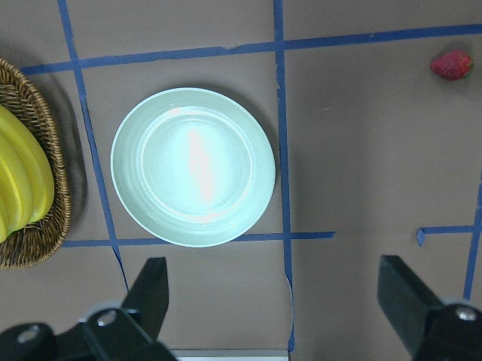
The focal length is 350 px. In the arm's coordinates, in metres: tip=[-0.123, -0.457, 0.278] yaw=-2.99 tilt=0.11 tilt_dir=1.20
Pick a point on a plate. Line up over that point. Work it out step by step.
Plate: at (193, 169)
Going straight down, the gripper lands at: (274, 142)
Error right in the image: about -0.100 m
Error up in the image: about -0.032 m
Image right, in the arm's axes = (cos(yaw), sin(yaw)) = (cos(-2.99), sin(-2.99)) = (-0.989, -0.151)
Image up, in the arm's axes = (-sin(yaw), cos(yaw)) = (0.151, -0.989)
Move = error right * image right + error up * image up = -0.100 * (-0.989, -0.151) + (-0.032) * (0.151, -0.989) = (0.094, 0.047) m
Goal = tip + move = (-0.123, -0.457) + (0.094, 0.047) = (-0.029, -0.410) m
Distance to move = sqrt(0.094^2 + 0.047^2) = 0.105 m
Already lined up (within 0.02 m)? 0.105 >= 0.02, so no
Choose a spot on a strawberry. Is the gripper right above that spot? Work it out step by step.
Strawberry: at (453, 65)
Going straight down, the gripper lands at: (274, 142)
Error right in the image: about 0.182 m
Error up in the image: about 0.085 m
Image right, in the arm's axes = (cos(yaw), sin(yaw)) = (cos(-2.99), sin(-2.99)) = (-0.989, -0.151)
Image up, in the arm's axes = (-sin(yaw), cos(yaw)) = (0.151, -0.989)
Move = error right * image right + error up * image up = 0.182 * (-0.989, -0.151) + 0.085 * (0.151, -0.989) = (-0.167, -0.112) m
Goal = tip + move = (-0.123, -0.457) + (-0.167, -0.112) = (-0.290, -0.569) m
Distance to move = sqrt((-0.167)^2 + (-0.112)^2) = 0.201 m
Lined up (within 0.02 m)? 0.201 >= 0.02, so no
